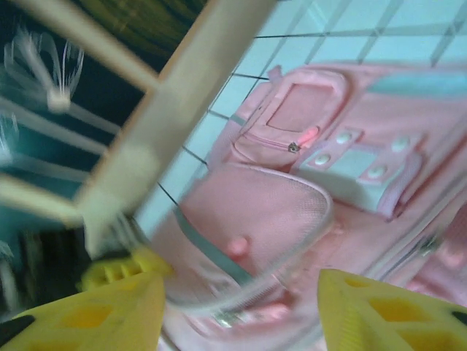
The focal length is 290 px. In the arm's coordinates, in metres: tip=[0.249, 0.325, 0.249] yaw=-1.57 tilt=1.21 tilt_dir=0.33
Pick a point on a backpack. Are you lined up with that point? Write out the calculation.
Backpack: at (365, 200)
Spot straight below the gripper: (426, 346)
Error right in the picture: about 0.013 m (as if seen from straight overhead; perspective puts the point's pixel left of the landing spot)
Error up in the picture: about 0.089 m
Picture right, in the arm's axes = (cos(yaw), sin(yaw)) = (cos(-1.57), sin(-1.57)) = (0.001, -1.000)
Picture up, in the arm's axes = (-sin(yaw), cos(yaw)) = (1.000, 0.001)
Move = error right * picture right + error up * picture up = 0.013 * (0.001, -1.000) + 0.089 * (1.000, 0.001) = (0.089, -0.013) m
New position = tip + move = (0.249, 0.325) + (0.089, -0.013) = (0.338, 0.312) m
Distance to move = sqrt(0.089^2 + (-0.013)^2) = 0.090 m
Lined up (within 0.02 m)? 0.090 >= 0.02, so no
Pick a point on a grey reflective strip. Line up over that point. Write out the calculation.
Grey reflective strip: at (217, 257)
Spot straight below the gripper: (426, 346)
Error right in the picture: about -0.081 m
Error up in the picture: about 0.050 m
Picture right, in the arm's axes = (cos(yaw), sin(yaw)) = (cos(-1.57), sin(-1.57)) = (0.001, -1.000)
Picture up, in the arm's axes = (-sin(yaw), cos(yaw)) = (1.000, 0.001)
Move = error right * picture right + error up * picture up = -0.081 * (0.001, -1.000) + 0.050 * (1.000, 0.001) = (0.050, 0.081) m
New position = tip + move = (0.249, 0.325) + (0.050, 0.081) = (0.299, 0.406) m
Distance to move = sqrt(0.050^2 + 0.081^2) = 0.095 m
Lined up before moving (within 0.02 m)? 0.095 >= 0.02, so no
